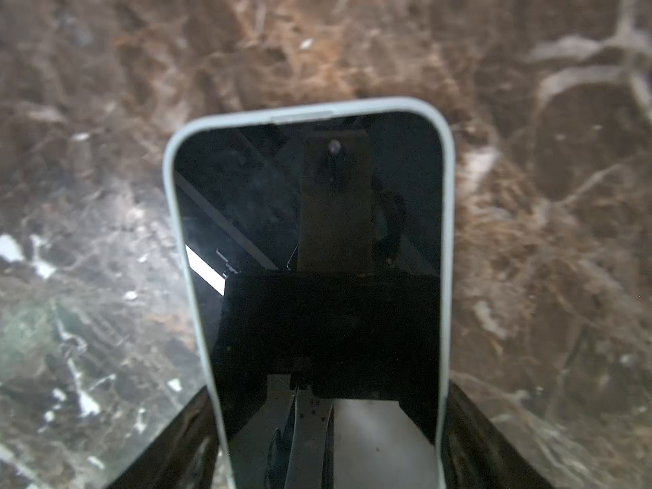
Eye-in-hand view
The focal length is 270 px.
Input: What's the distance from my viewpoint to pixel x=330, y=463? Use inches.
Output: Approx. 3.4 inches.
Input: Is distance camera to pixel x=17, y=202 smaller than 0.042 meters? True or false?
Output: False.
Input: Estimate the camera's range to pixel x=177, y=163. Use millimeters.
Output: Approx. 81 millimeters.
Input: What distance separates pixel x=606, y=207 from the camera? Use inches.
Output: Approx. 3.2 inches.
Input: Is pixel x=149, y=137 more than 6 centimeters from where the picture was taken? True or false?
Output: True.
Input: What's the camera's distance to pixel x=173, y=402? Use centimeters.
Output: Approx. 10.0 centimeters.
